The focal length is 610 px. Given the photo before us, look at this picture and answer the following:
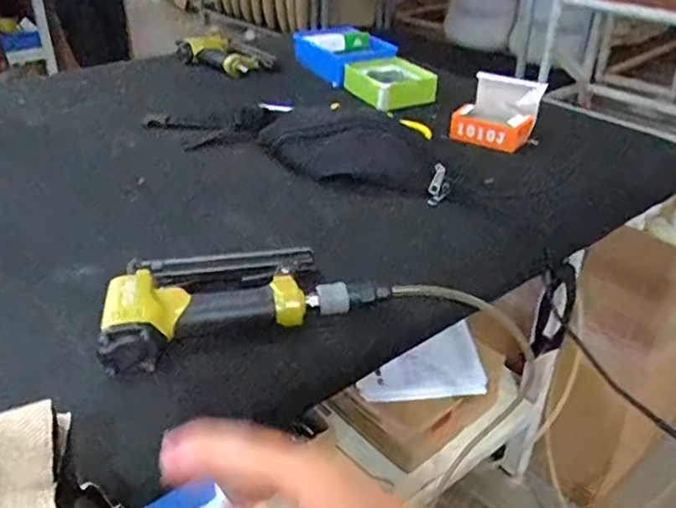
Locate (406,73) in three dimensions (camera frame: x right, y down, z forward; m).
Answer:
(0.124, -0.328, 1.117)

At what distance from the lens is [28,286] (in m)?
0.597

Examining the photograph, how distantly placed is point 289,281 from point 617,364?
89.6 centimetres

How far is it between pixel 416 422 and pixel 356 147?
488 mm

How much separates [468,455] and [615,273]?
1.300 feet

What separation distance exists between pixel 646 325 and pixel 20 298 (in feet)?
3.371

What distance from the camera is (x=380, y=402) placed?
3.409 feet

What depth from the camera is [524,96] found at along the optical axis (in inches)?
35.42

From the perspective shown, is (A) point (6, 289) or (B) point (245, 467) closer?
(B) point (245, 467)

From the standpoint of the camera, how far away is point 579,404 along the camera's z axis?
1.091 meters

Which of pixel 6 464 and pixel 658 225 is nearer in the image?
pixel 6 464

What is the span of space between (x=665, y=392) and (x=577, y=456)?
0.261m

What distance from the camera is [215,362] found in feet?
1.738

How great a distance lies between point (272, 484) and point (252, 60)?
1014 mm

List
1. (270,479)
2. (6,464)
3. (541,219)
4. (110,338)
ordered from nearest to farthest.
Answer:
(6,464) → (270,479) → (110,338) → (541,219)

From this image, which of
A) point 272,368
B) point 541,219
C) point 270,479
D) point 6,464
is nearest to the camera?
point 6,464

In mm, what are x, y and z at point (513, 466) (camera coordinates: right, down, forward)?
(364, 440, 1274)

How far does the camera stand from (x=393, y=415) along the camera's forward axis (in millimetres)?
1037

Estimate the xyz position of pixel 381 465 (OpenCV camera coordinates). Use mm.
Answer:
(73, 354, 1028)

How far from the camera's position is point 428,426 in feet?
3.400

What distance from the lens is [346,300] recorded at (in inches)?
22.21

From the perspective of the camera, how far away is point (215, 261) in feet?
2.013

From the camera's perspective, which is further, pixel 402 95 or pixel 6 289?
pixel 402 95
